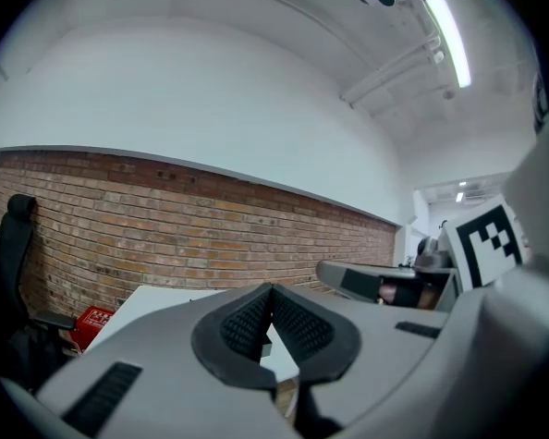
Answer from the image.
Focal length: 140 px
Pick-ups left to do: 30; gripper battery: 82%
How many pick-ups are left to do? 30 pick-ups
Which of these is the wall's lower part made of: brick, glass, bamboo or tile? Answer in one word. Brick
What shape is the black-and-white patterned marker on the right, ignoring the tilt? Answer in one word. Square
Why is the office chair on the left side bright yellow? It isn't yellow; it's black.
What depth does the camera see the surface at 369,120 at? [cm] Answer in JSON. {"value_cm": 161.6}
